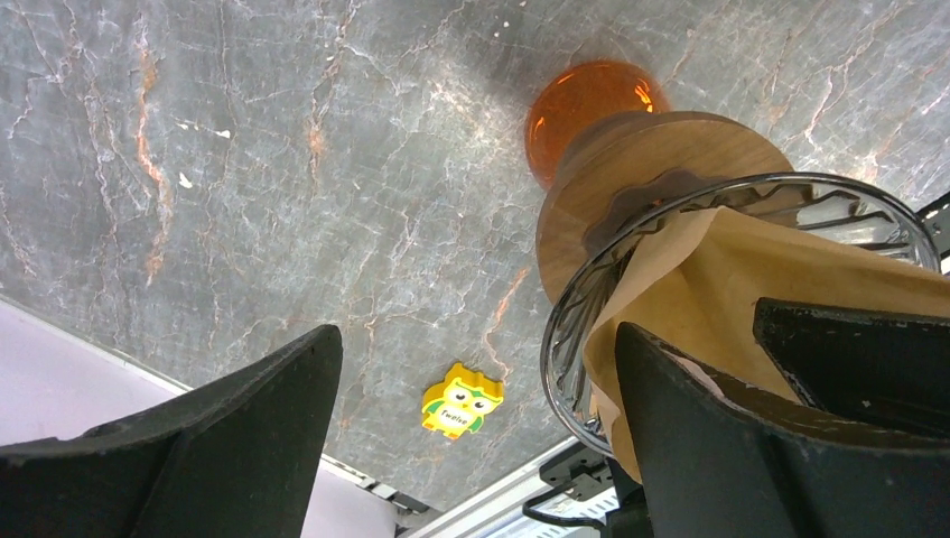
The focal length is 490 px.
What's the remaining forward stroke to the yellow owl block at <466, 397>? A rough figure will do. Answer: 4 inches
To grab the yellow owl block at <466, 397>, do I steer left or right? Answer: left
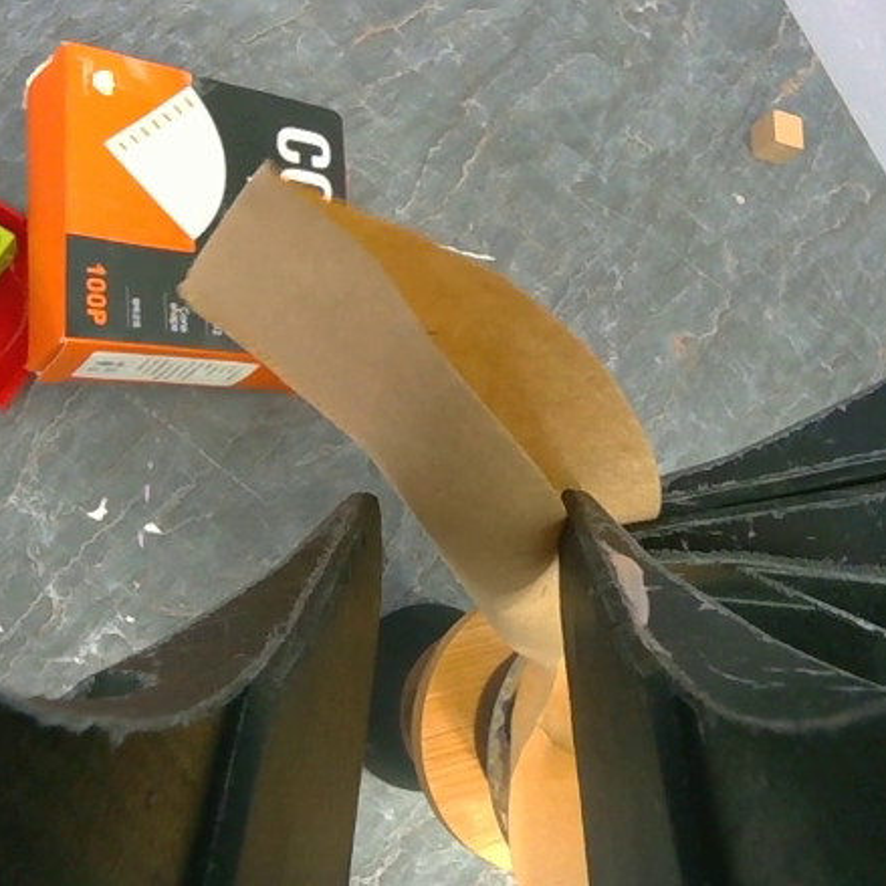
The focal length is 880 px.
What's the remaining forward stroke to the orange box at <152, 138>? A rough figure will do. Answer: 10 inches
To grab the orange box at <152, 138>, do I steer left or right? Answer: left
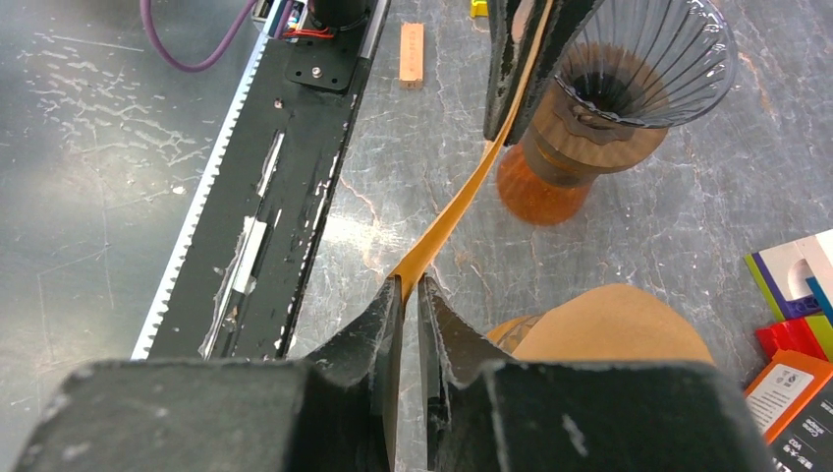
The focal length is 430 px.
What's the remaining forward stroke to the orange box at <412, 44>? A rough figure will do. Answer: 15 inches
